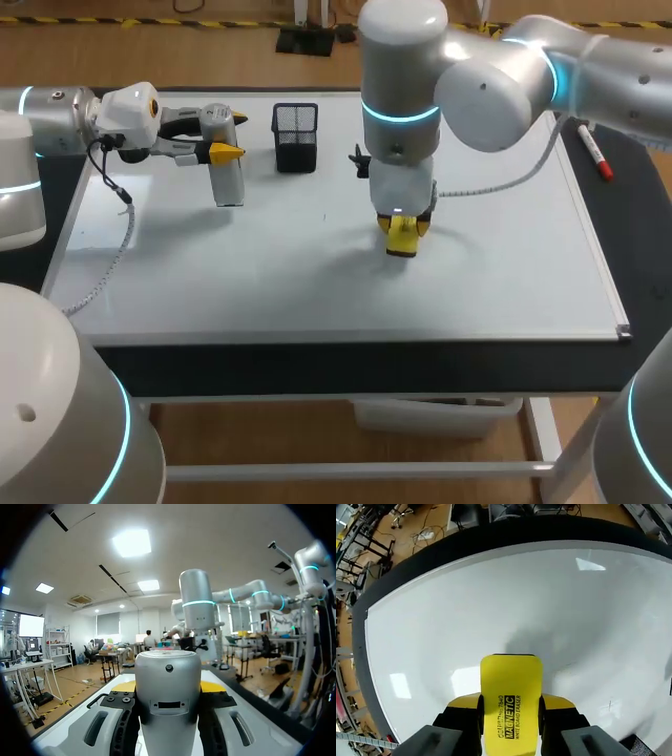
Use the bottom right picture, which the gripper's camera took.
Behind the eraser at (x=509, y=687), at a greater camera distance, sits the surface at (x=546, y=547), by 63 mm.
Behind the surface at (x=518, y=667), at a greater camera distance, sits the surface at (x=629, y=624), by 40 mm.
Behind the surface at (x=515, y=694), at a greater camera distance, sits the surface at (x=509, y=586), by 69 mm.
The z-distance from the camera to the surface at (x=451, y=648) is 166 mm.
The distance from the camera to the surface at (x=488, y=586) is 163 mm.
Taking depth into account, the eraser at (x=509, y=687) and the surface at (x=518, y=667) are 16 mm apart.
